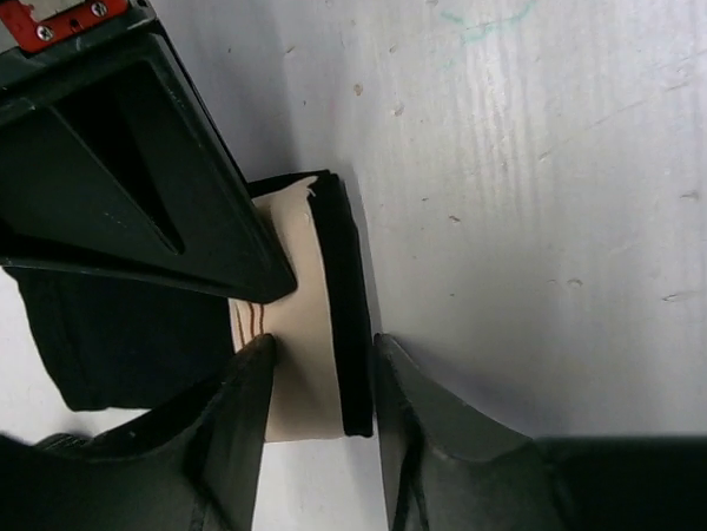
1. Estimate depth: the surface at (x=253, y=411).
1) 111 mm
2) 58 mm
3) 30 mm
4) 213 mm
1) 111 mm
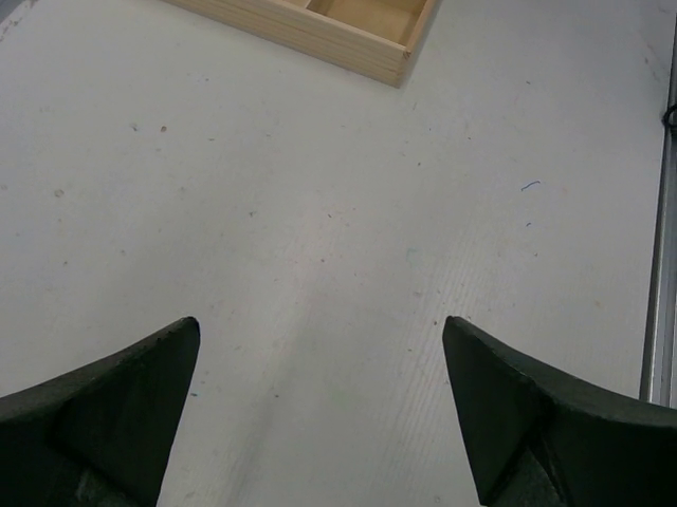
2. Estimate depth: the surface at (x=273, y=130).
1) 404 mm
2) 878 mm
1) 404 mm
